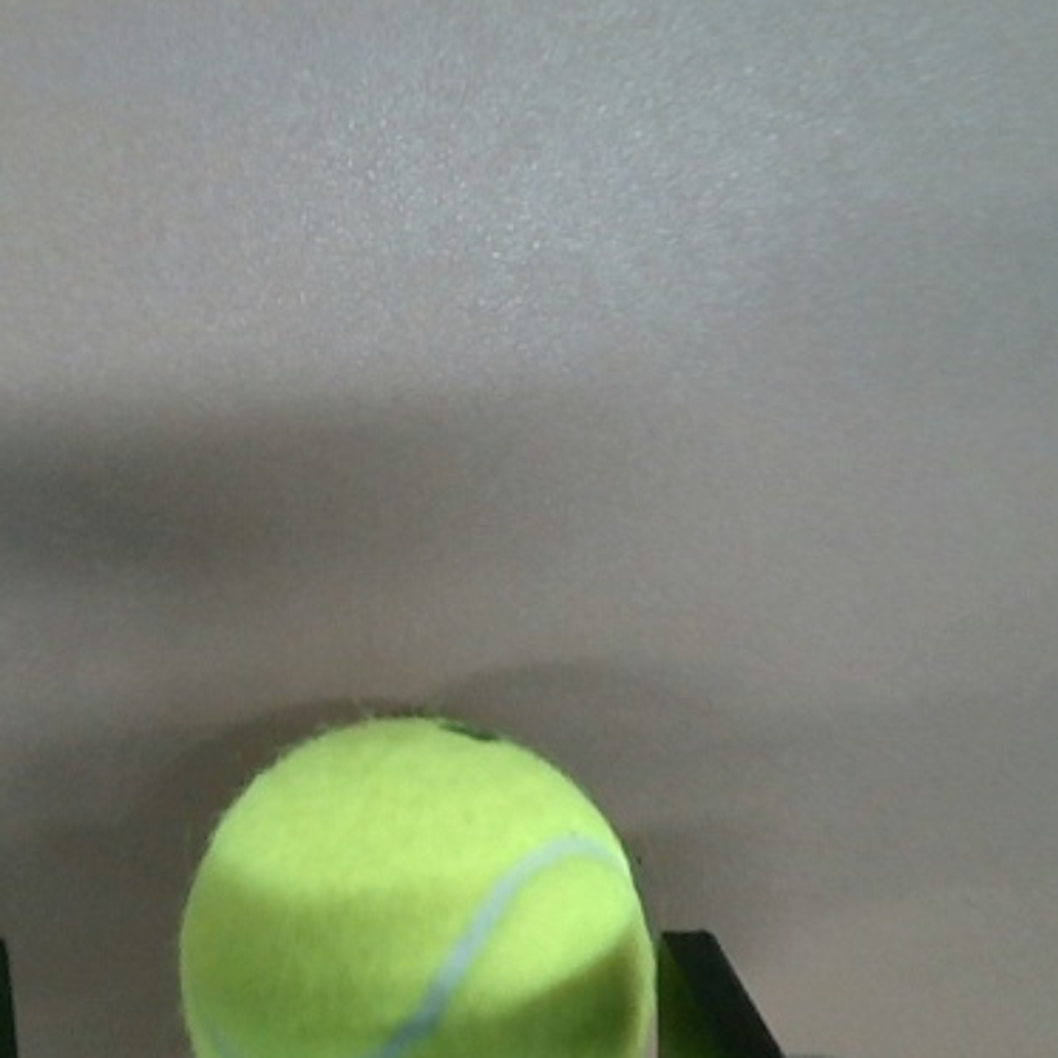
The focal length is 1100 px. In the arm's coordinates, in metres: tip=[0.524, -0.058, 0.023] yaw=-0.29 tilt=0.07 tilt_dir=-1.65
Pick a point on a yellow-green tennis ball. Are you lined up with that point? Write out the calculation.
Yellow-green tennis ball: pixel (418, 957)
Where the gripper would land: (337, 962)
Error right in the picture ≈ 0.012 m
Error up in the picture ≈ 0.017 m
Picture right, in the arm's axes = (cos(yaw), sin(yaw)) = (cos(-0.29), sin(-0.29)) = (0.958, -0.286)
Picture up, in the arm's axes = (-sin(yaw), cos(yaw)) = (0.286, 0.958)
Move = error right × picture right + error up × picture up = 0.012 × (0.958, -0.286) + 0.017 × (0.286, 0.958) = (0.016, 0.013) m
Target = tip + move = (0.524, -0.058) + (0.016, 0.013) = (0.540, -0.045) m
Distance to move = √(0.016² + 0.013²) = 0.021 m
Lined up (within 0.02 m)? 0.021 ≥ 0.02, so no
